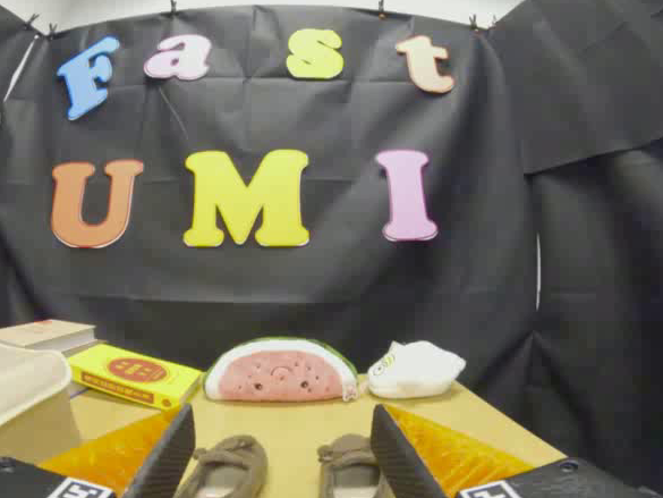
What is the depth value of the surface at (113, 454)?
The camera is 85 mm from the surface at (113, 454).
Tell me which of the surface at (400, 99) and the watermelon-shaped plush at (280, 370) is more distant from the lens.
The surface at (400, 99) is further.
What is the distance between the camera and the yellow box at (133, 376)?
Roughly 586 mm from the viewpoint.
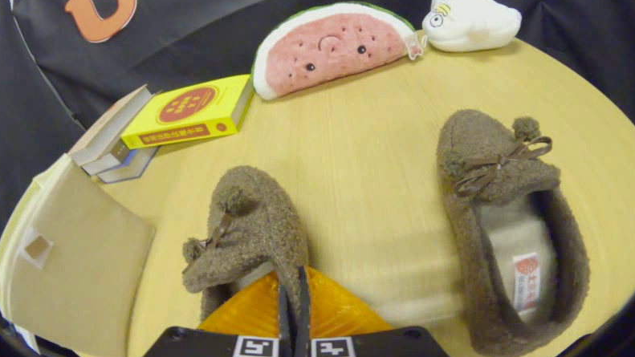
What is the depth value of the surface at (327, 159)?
The camera is 290 mm from the surface at (327, 159).
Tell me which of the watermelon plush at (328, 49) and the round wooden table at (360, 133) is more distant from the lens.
The watermelon plush is further.
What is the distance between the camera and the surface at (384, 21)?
Roughly 325 mm from the viewpoint.
